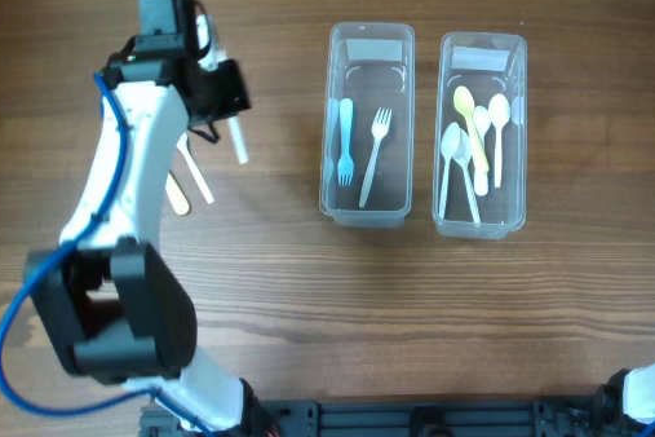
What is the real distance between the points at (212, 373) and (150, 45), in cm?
34.9
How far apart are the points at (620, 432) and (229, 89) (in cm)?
65.3
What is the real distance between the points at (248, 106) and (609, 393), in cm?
56.7
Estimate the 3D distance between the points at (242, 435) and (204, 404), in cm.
10.3
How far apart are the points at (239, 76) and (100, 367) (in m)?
0.40
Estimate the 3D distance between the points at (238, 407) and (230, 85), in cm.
38.9
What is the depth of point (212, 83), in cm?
69.8
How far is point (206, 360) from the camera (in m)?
0.60
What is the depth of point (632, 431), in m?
0.70
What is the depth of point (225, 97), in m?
0.74
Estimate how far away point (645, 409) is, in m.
0.64
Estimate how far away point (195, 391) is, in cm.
57.0
